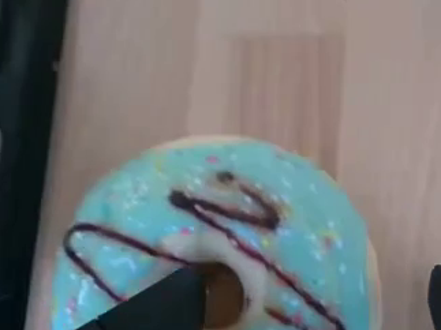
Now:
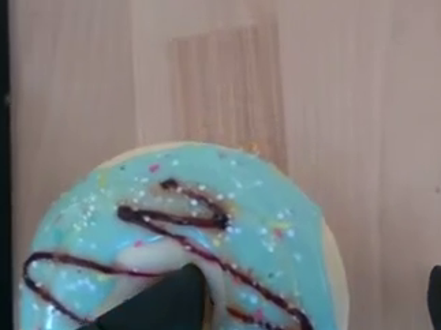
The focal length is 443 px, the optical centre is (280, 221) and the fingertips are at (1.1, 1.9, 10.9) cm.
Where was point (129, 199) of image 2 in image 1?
[183, 185]
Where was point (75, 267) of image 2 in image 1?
[119, 244]
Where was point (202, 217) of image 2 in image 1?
[254, 215]
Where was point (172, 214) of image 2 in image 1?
[224, 207]
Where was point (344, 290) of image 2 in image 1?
[378, 307]
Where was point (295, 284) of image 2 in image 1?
[337, 293]
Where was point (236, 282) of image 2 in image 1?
[279, 284]
